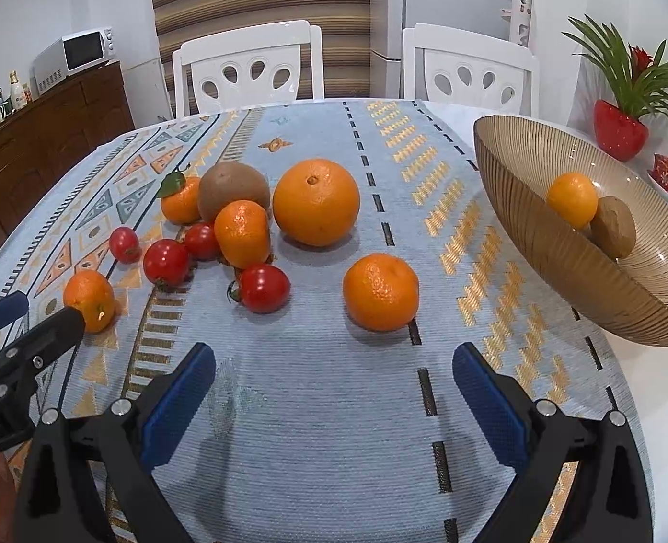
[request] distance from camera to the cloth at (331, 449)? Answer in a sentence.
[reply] From where the picture was taken, the cloth at (331, 449) is about 11.9 centimetres away.
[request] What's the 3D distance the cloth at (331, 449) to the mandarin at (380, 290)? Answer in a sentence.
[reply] A straight line from the cloth at (331, 449) to the mandarin at (380, 290) would be 8.1 centimetres long.
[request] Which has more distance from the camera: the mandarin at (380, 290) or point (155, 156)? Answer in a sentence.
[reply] Checking point (155, 156) against the mandarin at (380, 290), the farther from the camera turns out to be point (155, 156).
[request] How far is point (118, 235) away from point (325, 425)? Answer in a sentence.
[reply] Point (325, 425) lies at a distance from point (118, 235) of about 20.8 centimetres.
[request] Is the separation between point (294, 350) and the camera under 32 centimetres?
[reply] yes
